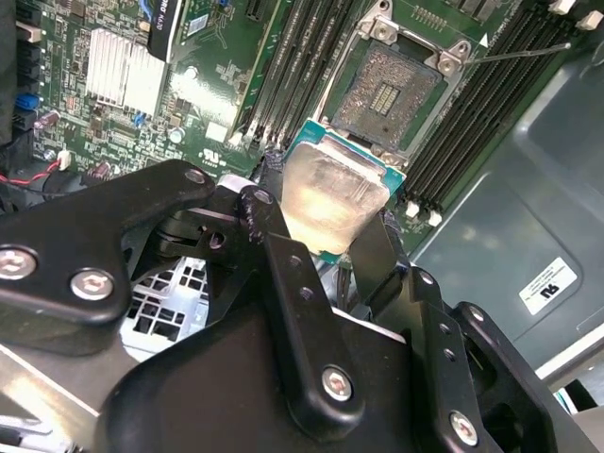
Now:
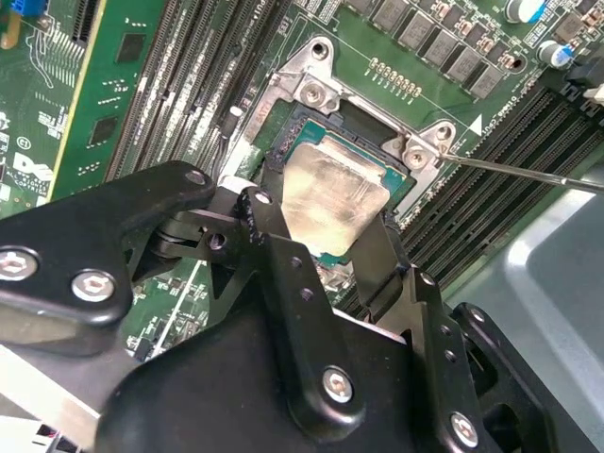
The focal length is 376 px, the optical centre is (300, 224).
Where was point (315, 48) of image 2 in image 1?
[381, 4]
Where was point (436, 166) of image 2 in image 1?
[460, 71]
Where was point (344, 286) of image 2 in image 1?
[405, 165]
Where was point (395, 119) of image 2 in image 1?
[431, 42]
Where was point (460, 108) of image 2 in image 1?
[472, 30]
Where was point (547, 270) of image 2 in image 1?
[540, 131]
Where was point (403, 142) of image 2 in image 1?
[437, 57]
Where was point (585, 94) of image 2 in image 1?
[549, 9]
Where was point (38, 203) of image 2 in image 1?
[208, 127]
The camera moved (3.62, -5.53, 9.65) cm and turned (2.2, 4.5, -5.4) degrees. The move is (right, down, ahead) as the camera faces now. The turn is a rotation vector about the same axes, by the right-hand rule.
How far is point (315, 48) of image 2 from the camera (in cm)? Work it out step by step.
Same point in image 1: (381, 4)
Lens distortion: small
Corrected for the turn = (381, 4) rotated by (-2.2, -4.5, 5.4) degrees = (368, 33)
Disparity in x = 368 − 315 = 53 px
Pixels from centre = 368 − 300 = 68 px
Depth = (focal length × move right − pixels from centre × move ahead) ÷ disparity = (376 × 3.62 − 68 × 9.65) ÷ 53 = (1361.12 − 656.2) ÷ 53 = 704.92 ÷ 53 = 13.3 cm
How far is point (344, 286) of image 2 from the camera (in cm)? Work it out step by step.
Same point in image 1: (405, 165)
Lens distortion: small
Corrected for the turn = (405, 165) rotated by (-2.2, -4.5, 5.4) degrees = (378, 189)
Disparity in y = 189 − 286 = -97 px
Pixels from centre = 189 − 224 = -35 px
Depth = (focal length × move down − pixels from centre × move ahead) ÷ disparity = (376 × (-5.53) − (-35) × 9.65) ÷ (-97) = (-2079.28 − (-337.75)) ÷ (-97) = -1741.53 ÷ (-97) = 18.0 cm
